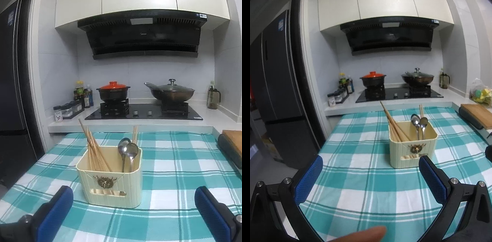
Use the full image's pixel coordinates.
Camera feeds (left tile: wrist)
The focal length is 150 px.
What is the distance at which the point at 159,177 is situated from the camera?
46.0 cm

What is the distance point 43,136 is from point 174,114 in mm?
864

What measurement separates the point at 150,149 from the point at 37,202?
0.50 meters

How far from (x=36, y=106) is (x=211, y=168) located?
0.97 m

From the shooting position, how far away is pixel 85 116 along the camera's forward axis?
1.05 metres

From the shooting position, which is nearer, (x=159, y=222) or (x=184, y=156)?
(x=159, y=222)

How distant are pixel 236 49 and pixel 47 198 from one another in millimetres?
1230

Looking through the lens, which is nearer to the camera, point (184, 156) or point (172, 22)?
point (184, 156)

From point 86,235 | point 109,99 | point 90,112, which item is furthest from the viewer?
point 90,112

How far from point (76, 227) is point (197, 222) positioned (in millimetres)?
301

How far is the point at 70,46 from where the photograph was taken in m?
1.17

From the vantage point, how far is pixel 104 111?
3.452ft

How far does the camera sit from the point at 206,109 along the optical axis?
104.5 cm

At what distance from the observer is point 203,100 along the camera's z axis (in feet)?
3.95

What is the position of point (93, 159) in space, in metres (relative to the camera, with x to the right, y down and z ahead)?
(-0.081, 0.110, 0.418)

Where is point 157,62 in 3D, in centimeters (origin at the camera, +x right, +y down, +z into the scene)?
(30.1, -51.6, 120.2)

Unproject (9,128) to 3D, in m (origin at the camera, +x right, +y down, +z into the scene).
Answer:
(-0.904, 0.023, 0.968)

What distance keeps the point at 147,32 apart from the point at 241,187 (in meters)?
1.11

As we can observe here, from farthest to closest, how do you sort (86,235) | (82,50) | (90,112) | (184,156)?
(82,50) > (90,112) > (184,156) > (86,235)

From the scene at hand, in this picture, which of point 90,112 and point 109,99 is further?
point 90,112

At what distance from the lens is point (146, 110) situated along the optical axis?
104.6cm

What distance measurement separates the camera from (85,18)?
0.86m

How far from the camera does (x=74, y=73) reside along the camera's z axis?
127.6 cm
